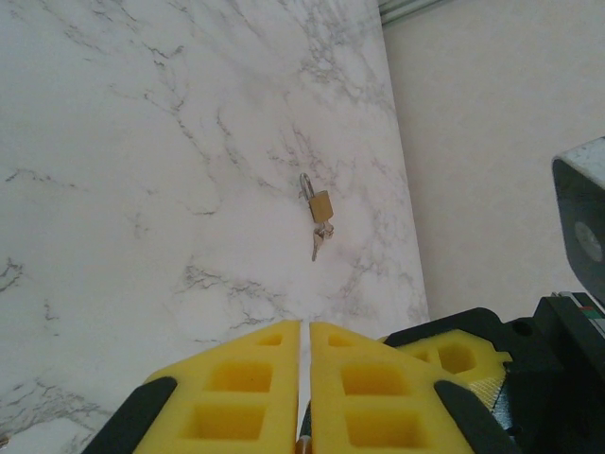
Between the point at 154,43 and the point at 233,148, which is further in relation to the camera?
the point at 233,148

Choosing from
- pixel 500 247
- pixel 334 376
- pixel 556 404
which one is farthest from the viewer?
pixel 500 247

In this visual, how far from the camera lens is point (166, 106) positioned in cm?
20.4

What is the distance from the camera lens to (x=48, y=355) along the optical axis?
135 millimetres

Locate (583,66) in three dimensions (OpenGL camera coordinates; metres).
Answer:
(0.458, 0.257, -0.594)

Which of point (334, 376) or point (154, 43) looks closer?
point (334, 376)

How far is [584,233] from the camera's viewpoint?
0.278 ft

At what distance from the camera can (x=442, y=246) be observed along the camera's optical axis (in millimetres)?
708

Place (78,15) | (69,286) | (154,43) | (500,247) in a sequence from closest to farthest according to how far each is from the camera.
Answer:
(69,286)
(78,15)
(154,43)
(500,247)

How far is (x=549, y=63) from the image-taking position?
2.020 feet

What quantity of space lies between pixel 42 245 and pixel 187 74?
5.18 inches

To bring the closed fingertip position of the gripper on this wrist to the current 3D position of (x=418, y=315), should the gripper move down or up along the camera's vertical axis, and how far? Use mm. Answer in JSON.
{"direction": "down", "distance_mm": 118}

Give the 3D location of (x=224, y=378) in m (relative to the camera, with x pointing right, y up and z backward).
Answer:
(-0.015, -0.029, -0.070)

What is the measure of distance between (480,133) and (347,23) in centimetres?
32.7

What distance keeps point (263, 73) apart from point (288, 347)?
0.27 meters

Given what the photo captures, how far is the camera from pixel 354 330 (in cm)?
37.8

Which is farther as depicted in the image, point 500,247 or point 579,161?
point 500,247

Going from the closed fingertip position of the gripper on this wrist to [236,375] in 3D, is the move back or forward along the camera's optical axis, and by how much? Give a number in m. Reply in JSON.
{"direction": "back", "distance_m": 0.024}

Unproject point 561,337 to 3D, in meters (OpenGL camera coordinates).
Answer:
(0.080, -0.034, -0.112)

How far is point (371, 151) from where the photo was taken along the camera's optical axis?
523mm

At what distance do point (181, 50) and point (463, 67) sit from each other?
62.0 centimetres

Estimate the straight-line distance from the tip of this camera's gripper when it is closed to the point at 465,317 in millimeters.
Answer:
63

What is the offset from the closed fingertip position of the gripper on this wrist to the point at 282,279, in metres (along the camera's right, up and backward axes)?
(-0.015, -0.011, -0.182)

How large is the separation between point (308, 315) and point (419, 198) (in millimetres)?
494

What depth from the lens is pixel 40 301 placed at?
0.14 m

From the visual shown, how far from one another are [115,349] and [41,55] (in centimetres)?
12.6

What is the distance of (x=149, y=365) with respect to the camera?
0.17 m
